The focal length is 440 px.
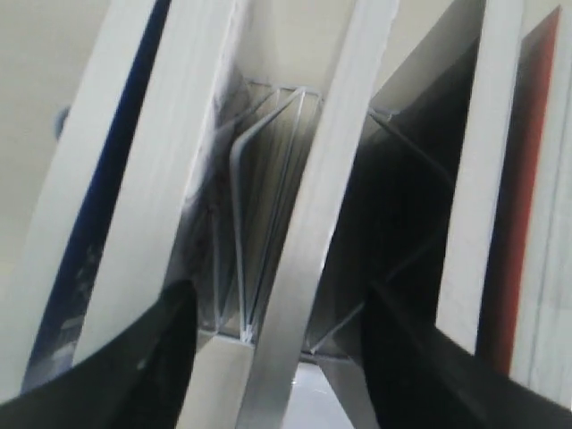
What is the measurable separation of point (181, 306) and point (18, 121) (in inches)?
12.16

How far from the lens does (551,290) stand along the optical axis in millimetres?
106

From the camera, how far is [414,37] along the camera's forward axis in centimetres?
33.6

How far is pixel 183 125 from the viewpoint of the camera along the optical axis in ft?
0.373

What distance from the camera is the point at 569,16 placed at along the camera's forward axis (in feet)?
0.385

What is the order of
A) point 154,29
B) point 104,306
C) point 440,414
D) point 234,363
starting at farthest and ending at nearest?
1. point 234,363
2. point 154,29
3. point 104,306
4. point 440,414

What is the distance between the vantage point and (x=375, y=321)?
0.107 metres

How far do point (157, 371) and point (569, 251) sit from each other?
98mm

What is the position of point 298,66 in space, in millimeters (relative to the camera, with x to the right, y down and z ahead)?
(10, -99, 337)

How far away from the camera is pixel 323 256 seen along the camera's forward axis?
4.29 inches

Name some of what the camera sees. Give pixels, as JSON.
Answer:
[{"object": "blue cover", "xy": [111, 197]}, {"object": "rack", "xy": [237, 223]}]

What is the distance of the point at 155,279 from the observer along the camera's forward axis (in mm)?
106

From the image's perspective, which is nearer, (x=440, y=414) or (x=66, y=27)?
(x=440, y=414)

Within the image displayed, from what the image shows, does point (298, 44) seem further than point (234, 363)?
Yes

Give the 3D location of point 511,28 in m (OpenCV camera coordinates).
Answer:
(0.061, -0.045, 0.120)

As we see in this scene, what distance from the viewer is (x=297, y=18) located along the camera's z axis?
34.2 centimetres

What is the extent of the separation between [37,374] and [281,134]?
239 millimetres

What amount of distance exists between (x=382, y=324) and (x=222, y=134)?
7.6 cm
